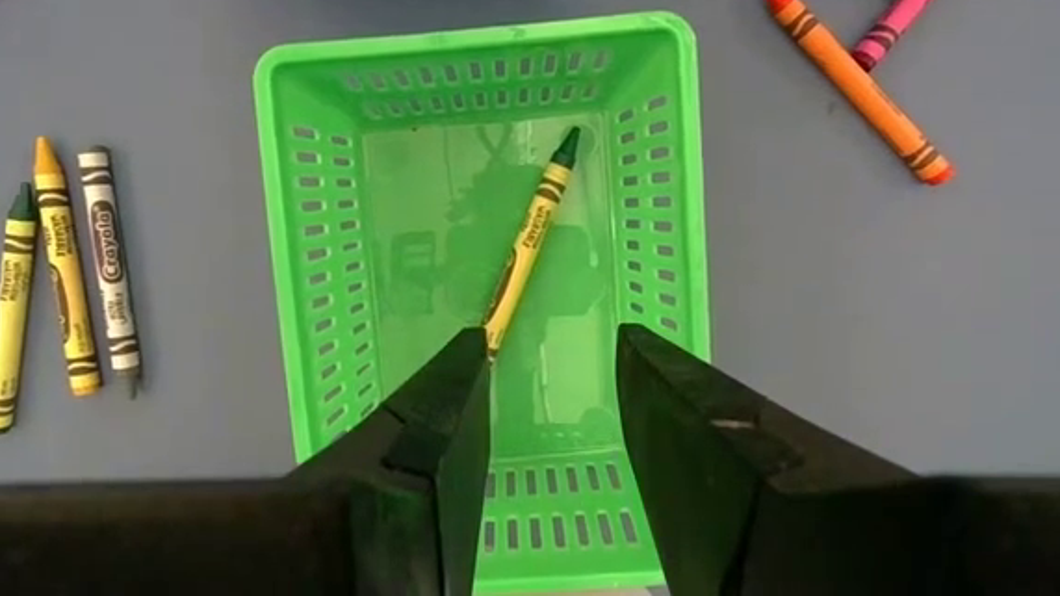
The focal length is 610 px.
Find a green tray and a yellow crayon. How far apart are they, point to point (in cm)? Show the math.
Green tray: at (414, 123), depth ≈ 20.7 cm
Yellow crayon: at (47, 169), depth ≈ 20.7 cm
Difference in the image plane ≈ 12.9 cm
Depth difference = 20.7 - 20.7 = 0.0 cm
Distance = sqrt(difference in the image plane^2 + depth difference^2) = sqrt(12.9^2 + 0.0^2) = 12.9 cm
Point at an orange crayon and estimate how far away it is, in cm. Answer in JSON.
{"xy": [917, 153], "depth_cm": 20.1}
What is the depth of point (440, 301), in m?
0.21
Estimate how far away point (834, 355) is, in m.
0.21
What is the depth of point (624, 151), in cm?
19.3
